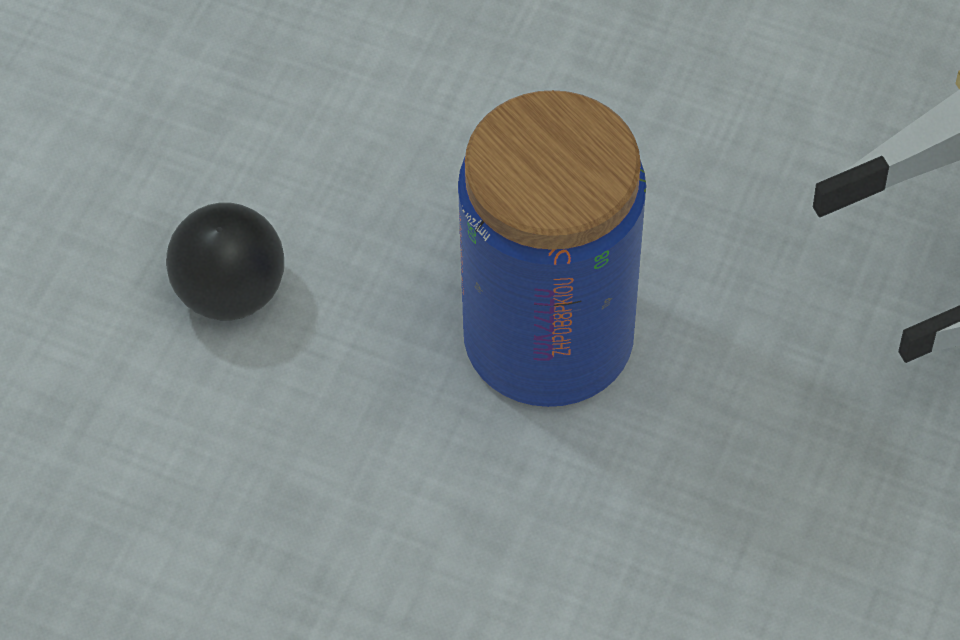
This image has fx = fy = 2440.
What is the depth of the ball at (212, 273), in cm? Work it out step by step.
Physical size ≈ 5.6 cm
Edges: (184, 303), (266, 220)
Apparent size = √((266 - 184)² + (303 - 220)²) = 117 px
Distance = focal length × physical size / apparent size = 2440 × 5.6 / 117 = 116.8 cm
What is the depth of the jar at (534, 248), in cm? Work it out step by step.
Physical size ≈ 8.0 cm
Edges: (460, 248), (640, 248)
Apparent size = 640 - 460 = 180 px
Distance = focal length × physical size / apparent size = 2440 × 8.0 / 180 = 108.4 cm
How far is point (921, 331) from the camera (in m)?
0.981
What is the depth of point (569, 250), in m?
1.047
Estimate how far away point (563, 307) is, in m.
1.080
